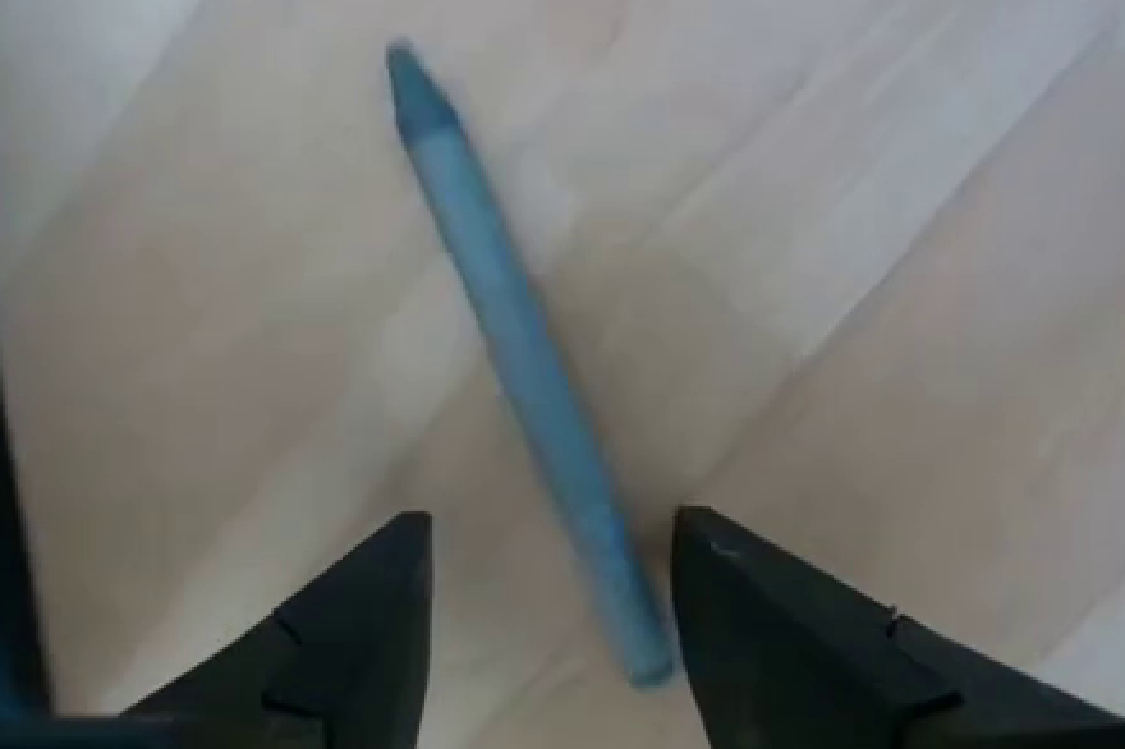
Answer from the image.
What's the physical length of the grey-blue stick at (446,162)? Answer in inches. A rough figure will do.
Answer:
About 4 in
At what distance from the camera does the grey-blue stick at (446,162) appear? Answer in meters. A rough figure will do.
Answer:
About 0.11 m
